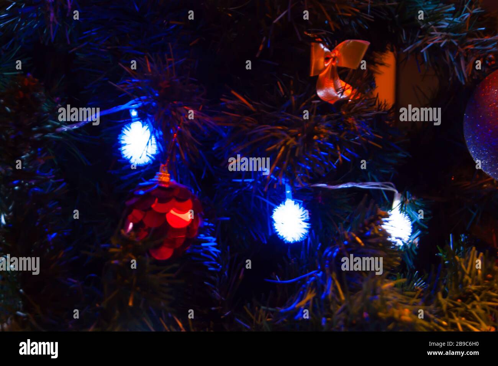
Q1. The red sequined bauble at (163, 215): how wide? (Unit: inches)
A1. Just about 2.3 inches.

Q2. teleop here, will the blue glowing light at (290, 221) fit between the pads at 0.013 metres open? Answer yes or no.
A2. no

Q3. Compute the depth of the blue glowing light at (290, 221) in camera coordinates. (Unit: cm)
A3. 44.4 centimetres from the camera.

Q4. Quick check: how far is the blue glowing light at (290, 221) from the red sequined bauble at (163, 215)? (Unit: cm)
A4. Roughly 11.0 centimetres in a straight line.

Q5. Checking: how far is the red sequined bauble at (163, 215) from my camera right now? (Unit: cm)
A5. Roughly 39.0 centimetres from the viewpoint.

